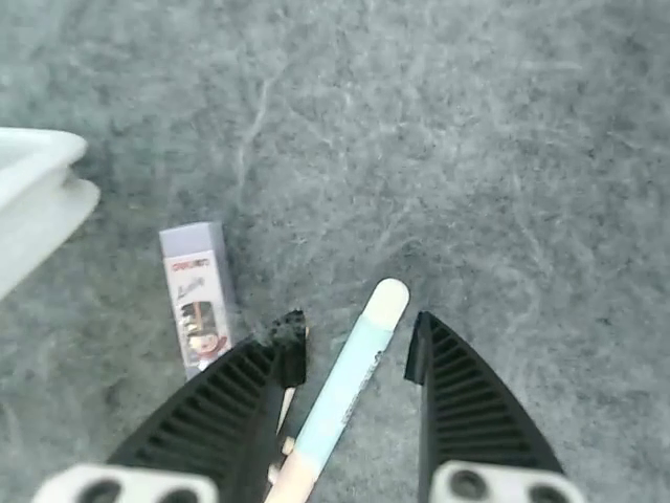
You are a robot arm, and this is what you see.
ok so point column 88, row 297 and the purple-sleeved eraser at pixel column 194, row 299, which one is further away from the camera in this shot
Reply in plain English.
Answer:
In this photo, of point column 88, row 297 and the purple-sleeved eraser at pixel column 194, row 299, the more distant one is point column 88, row 297.
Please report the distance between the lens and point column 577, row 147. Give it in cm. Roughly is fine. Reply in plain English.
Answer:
The range from the camera to point column 577, row 147 is 16 centimetres.
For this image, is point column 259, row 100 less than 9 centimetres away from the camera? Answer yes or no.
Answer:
no
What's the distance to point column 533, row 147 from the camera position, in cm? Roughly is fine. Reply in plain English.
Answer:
Point column 533, row 147 has a depth from the camera of 16 centimetres.
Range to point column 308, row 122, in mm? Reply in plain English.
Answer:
Relative to the camera, point column 308, row 122 sits at a depth of 163 millimetres.
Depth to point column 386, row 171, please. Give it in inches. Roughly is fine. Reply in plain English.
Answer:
From the viewpoint of this photo, point column 386, row 171 is 6 inches away.
